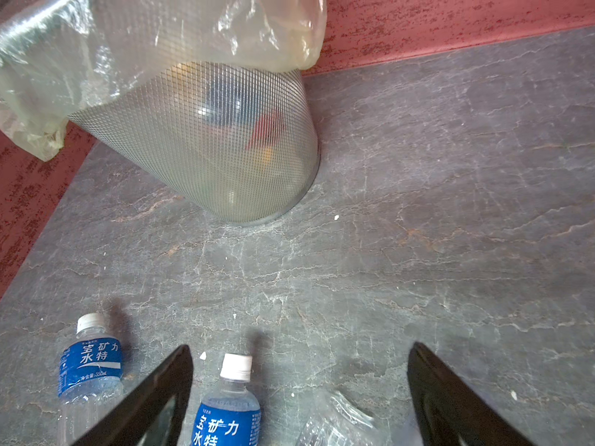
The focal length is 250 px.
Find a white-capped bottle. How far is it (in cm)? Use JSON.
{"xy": [227, 422], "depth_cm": 22.5}
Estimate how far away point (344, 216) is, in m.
0.339
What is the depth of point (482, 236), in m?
0.276
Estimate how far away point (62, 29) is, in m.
0.129
